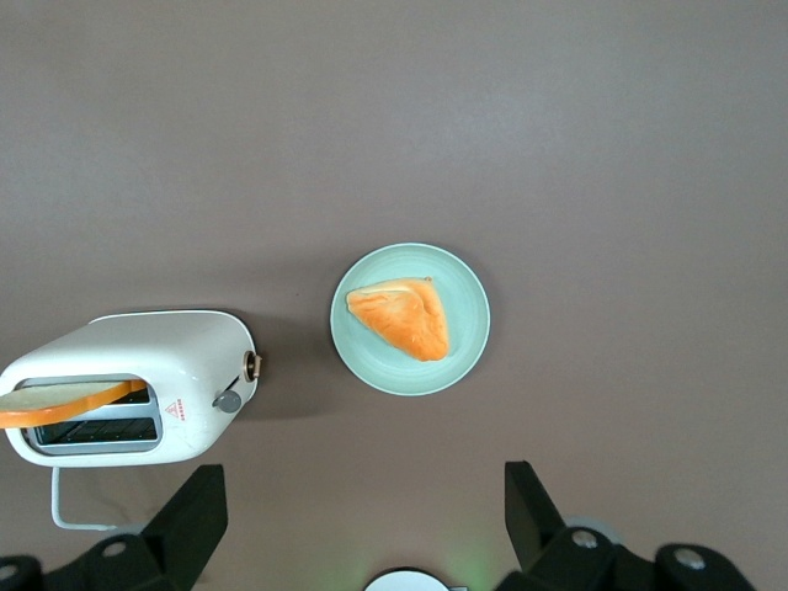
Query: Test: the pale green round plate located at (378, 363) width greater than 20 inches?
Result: No
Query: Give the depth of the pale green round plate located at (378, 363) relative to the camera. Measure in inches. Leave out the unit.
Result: 24.6
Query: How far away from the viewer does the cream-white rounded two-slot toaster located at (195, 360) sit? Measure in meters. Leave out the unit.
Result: 0.487
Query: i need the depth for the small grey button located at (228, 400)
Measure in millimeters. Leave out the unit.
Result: 489
